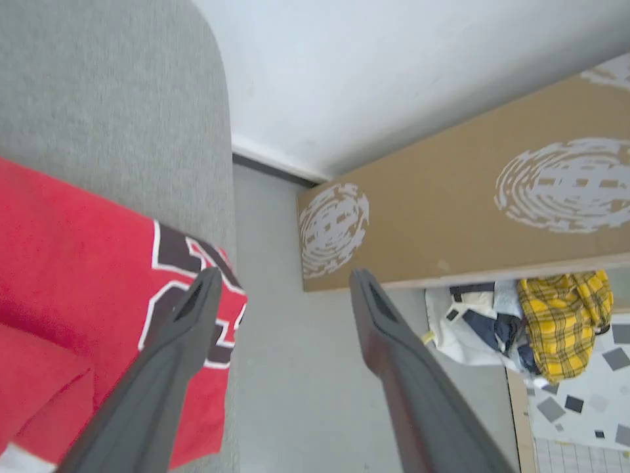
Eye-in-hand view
garment pixel	x=0, y=263
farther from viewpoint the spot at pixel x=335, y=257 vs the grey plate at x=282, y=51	Grey plate not visible
